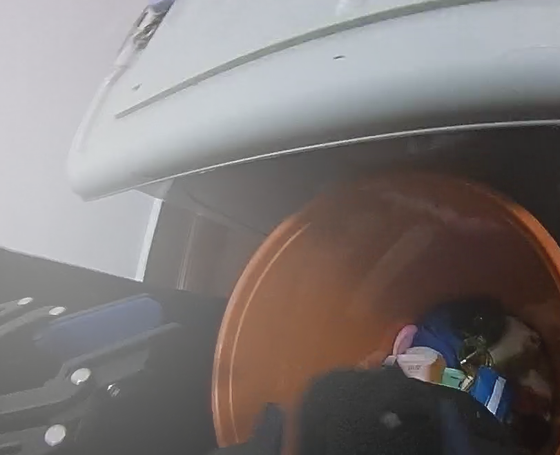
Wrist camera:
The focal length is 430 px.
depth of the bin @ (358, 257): 34.1 cm
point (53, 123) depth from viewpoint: 61.8 cm
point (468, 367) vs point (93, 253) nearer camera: point (468, 367)
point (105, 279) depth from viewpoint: 36.5 cm
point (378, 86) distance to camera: 18.0 cm
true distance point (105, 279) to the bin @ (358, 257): 22.6 cm
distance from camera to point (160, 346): 14.9 cm
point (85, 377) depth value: 12.0 cm
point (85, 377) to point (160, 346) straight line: 3.5 cm
